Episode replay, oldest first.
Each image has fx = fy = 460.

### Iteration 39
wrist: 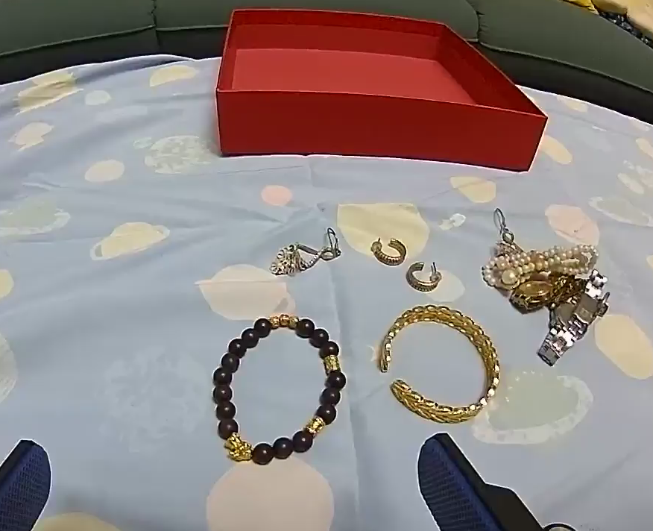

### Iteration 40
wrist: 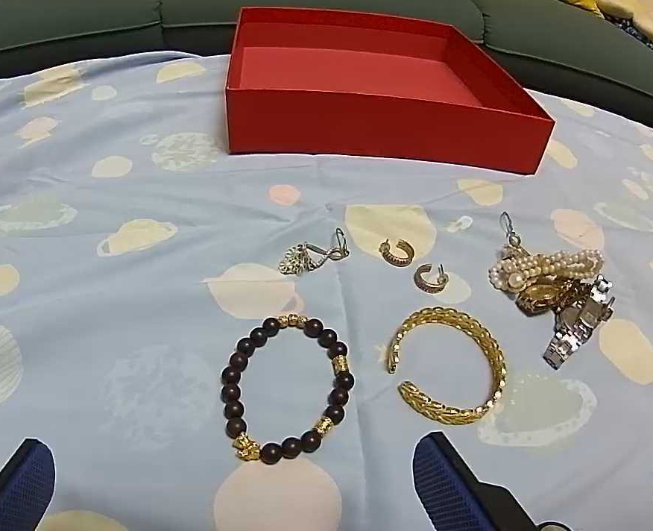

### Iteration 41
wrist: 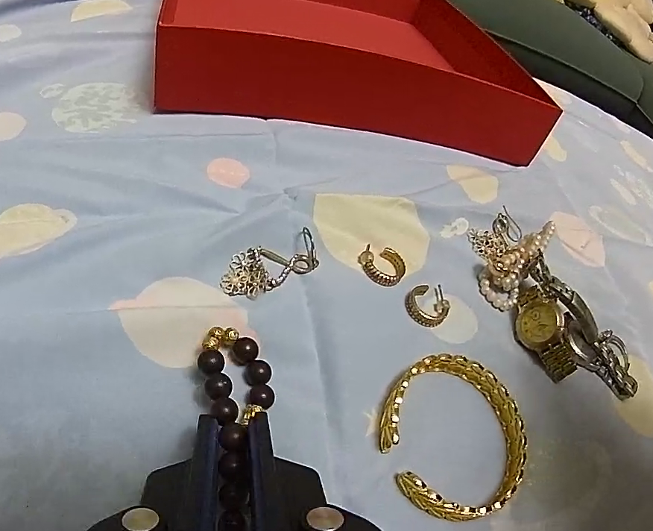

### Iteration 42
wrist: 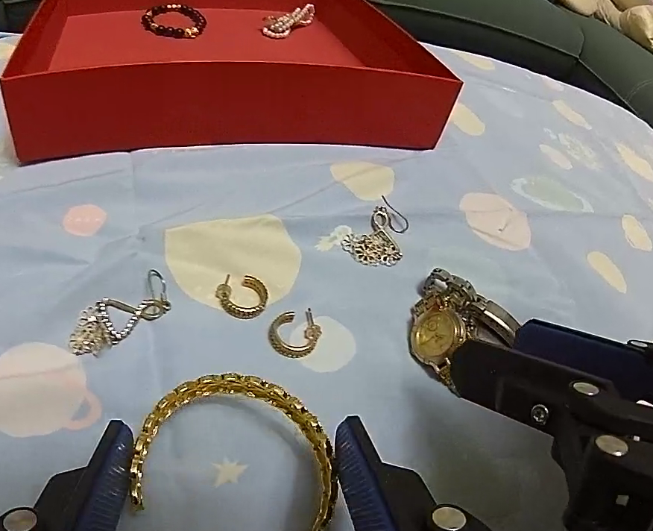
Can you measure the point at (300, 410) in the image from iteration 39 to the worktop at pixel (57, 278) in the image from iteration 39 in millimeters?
149 mm.
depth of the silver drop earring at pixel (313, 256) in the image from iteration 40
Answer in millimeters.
248 mm.
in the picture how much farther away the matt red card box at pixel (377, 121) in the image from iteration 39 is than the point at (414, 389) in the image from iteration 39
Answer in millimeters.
109 mm.
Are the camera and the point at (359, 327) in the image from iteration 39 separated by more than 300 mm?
No.
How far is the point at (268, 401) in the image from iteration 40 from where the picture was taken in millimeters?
184 mm.
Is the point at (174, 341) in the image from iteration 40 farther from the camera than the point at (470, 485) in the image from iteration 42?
Yes.
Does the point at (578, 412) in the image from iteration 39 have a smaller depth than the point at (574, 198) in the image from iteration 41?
Yes.
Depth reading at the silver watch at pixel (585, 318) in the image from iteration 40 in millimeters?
228 mm.
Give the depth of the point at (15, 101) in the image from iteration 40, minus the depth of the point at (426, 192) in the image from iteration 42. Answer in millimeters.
117 mm.
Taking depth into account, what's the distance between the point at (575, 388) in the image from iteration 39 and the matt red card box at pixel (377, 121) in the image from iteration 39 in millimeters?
204 mm.
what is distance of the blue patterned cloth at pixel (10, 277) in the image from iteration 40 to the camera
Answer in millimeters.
211 mm.
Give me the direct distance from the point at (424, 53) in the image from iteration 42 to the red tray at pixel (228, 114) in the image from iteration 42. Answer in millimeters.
138 mm.
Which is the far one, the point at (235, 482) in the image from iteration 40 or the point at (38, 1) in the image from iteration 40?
The point at (38, 1) in the image from iteration 40.
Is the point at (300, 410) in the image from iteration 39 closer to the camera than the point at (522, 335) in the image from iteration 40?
Yes.
